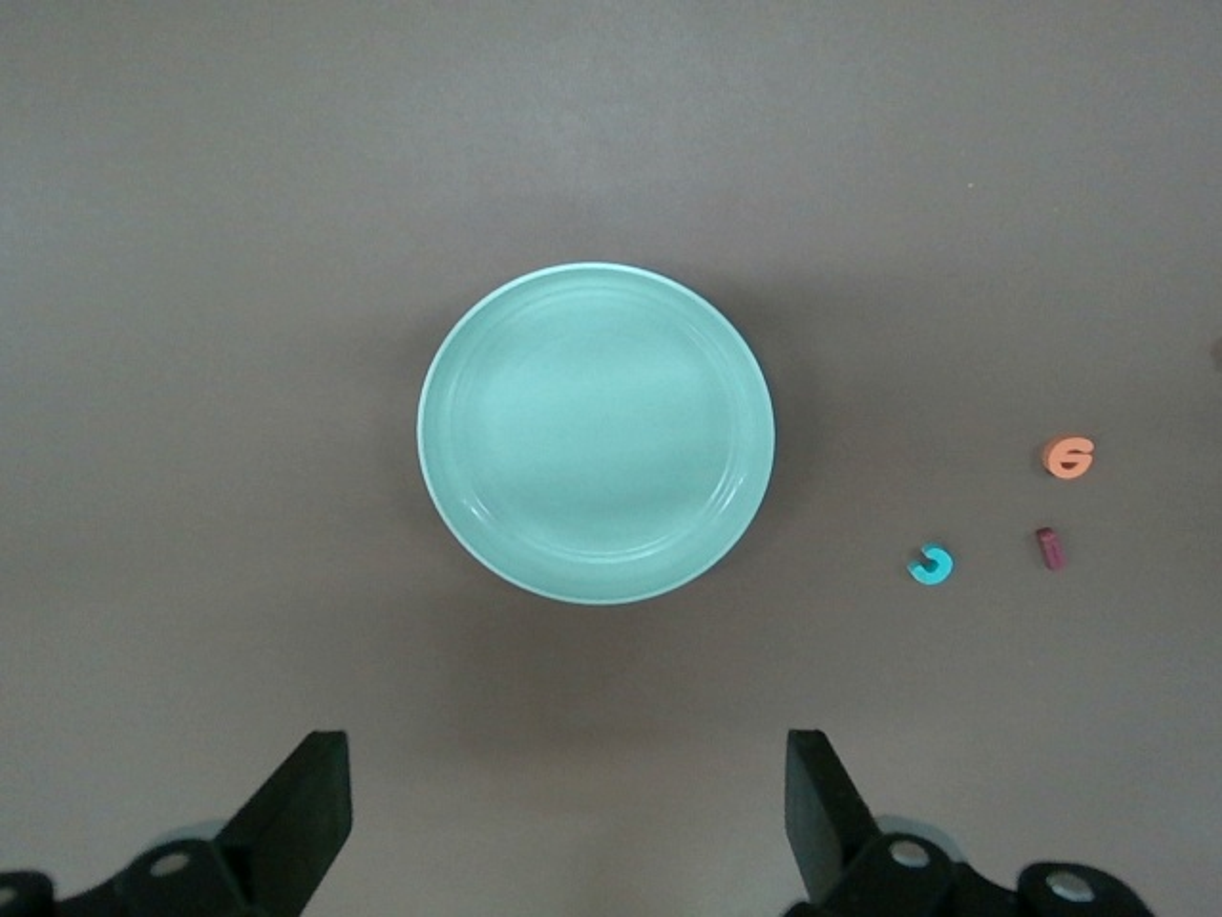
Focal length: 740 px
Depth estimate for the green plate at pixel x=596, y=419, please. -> 42.7 cm.
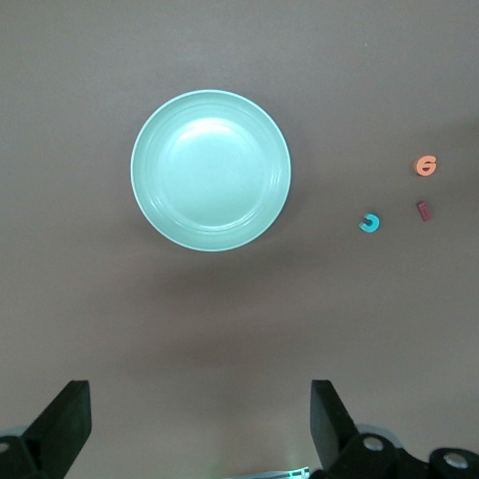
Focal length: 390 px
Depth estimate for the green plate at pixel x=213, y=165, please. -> 49.3 cm.
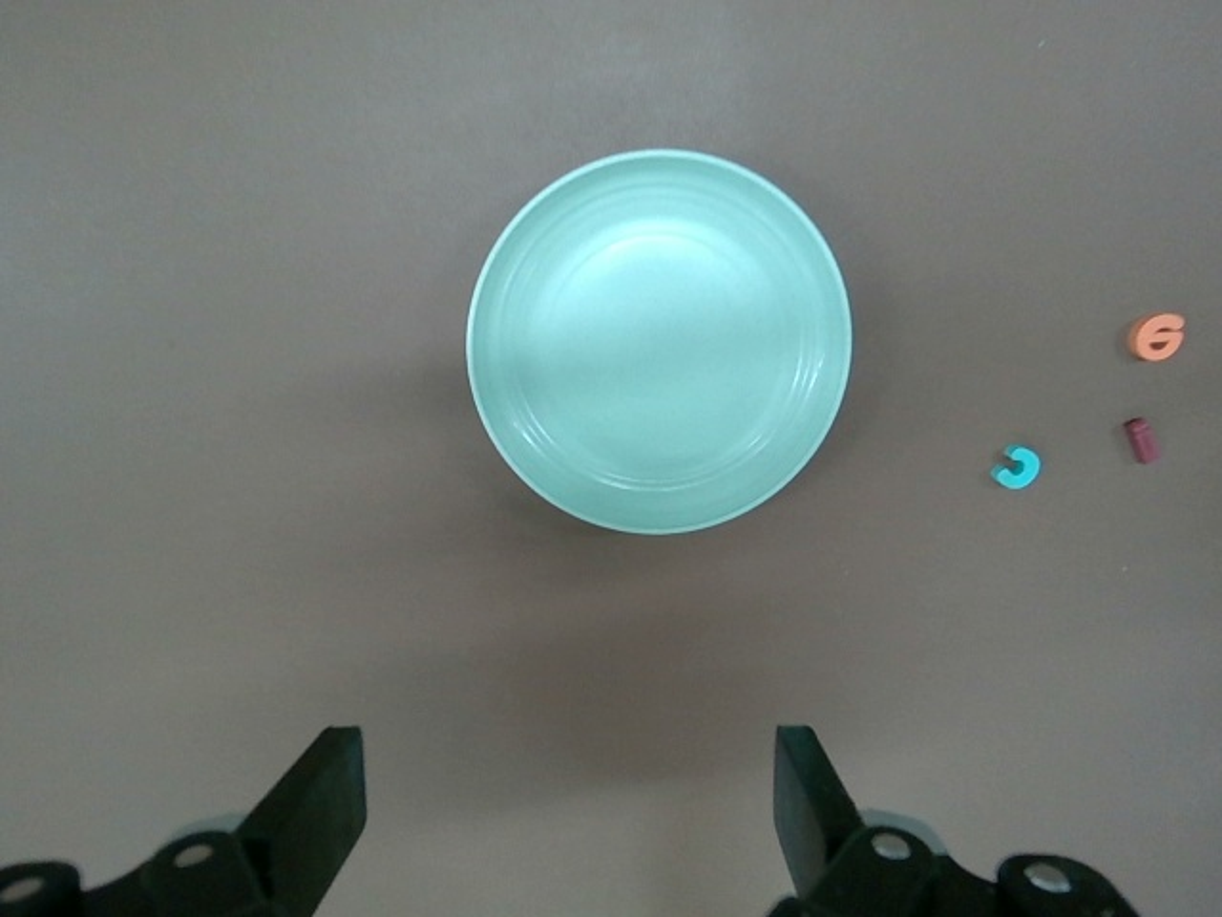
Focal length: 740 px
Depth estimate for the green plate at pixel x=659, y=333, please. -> 39.7 cm.
